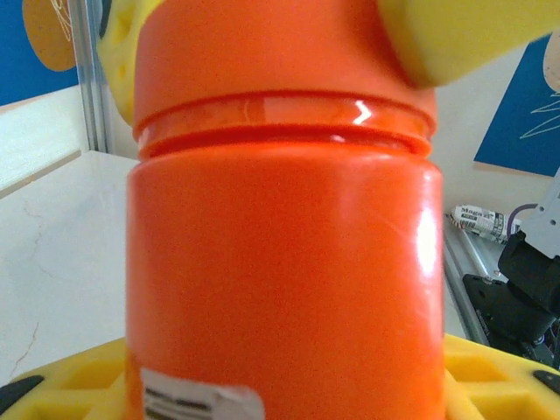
Where along the depth axis is the bottle at 280,262, counting from the camera?
Answer:
Roughly 48 millimeters
i need the depth for the spot at 516,313
Answer:
Roughly 422 millimeters
Estimate how far the bottle at 280,262 lies from the spot at 106,333 in the physical scene.
Answer:
Roughly 385 millimeters
Quick check: how far is the spot at 130,242 from the spot at 516,313?
Answer:
Roughly 499 millimeters
Who's farther from the camera here, the spot at 231,353 or the spot at 106,333?
Answer:
The spot at 106,333
Which would the camera see as farther away: the spot at 130,242 or the spot at 521,242?
Answer:
The spot at 521,242
Does the spot at 73,129 lie beyond 1000 millimeters of the camera?
Answer:
No
